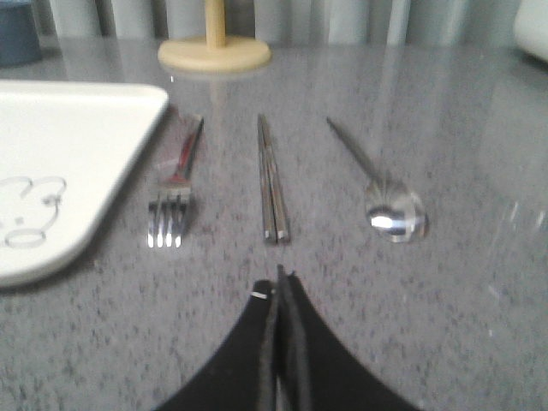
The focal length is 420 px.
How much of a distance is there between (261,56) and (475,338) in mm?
446

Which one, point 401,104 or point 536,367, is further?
point 401,104

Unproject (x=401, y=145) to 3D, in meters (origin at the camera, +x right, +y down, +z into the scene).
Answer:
(0.107, -0.041, 0.349)

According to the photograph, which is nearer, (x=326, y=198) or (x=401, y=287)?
(x=401, y=287)

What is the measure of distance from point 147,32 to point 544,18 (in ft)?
1.802

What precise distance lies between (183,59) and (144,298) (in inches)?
15.42

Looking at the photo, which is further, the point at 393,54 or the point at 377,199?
the point at 393,54

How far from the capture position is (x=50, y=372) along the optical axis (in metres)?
0.165

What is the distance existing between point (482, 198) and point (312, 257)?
0.134 metres

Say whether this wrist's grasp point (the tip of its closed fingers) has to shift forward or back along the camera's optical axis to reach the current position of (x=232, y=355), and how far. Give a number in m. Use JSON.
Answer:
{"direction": "back", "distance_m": 0.040}

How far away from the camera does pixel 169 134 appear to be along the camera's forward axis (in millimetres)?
357

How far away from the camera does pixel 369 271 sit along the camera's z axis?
0.219 m

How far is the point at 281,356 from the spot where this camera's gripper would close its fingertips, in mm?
24

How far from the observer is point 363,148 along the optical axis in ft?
1.130

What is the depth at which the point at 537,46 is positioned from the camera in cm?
52.8

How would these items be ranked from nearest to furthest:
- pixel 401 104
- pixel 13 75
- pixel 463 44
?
1. pixel 401 104
2. pixel 13 75
3. pixel 463 44

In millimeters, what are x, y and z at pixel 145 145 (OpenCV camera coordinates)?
(-101, -41, 340)

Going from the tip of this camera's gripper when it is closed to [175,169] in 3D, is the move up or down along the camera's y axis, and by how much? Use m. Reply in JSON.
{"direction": "up", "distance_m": 0.051}

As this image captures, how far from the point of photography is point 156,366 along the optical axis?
0.553 feet

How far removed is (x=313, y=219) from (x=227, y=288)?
76 mm

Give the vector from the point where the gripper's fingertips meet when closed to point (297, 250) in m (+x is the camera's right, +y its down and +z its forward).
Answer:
(0.011, -0.002, 0.115)

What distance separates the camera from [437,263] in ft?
0.741

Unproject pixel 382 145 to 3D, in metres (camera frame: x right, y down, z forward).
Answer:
(0.091, -0.041, 0.348)

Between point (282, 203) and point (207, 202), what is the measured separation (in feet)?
0.157

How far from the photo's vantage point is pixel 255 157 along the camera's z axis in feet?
1.067

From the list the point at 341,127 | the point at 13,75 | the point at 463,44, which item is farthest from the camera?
the point at 463,44

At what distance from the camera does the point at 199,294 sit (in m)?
0.203
